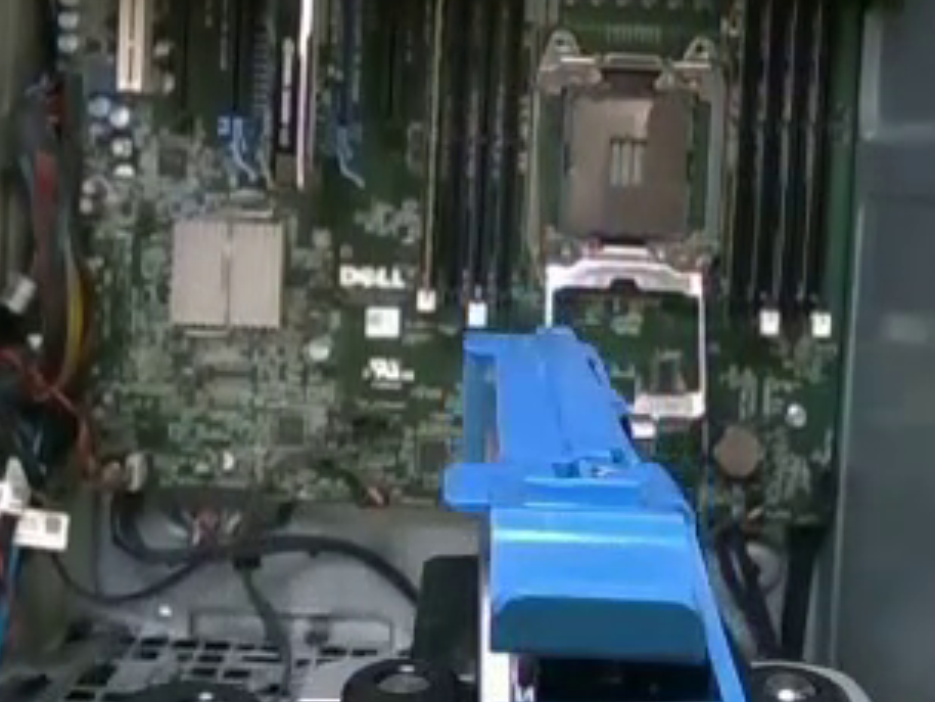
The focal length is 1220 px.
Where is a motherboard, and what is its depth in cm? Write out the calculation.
Location: (495, 50)
Edge pixels: (87, 121), (850, 143)
Size in pixels = √((850 - 87)² + (143 - 121)²) = 763 px
Physical size ≈ 30.8 cm
Distance = focal length · physical size / size in pixels = 1220 · 30.8 / 763 = 49.2 cm
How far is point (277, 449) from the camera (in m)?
0.50
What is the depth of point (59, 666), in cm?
47.7
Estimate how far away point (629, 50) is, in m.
0.49
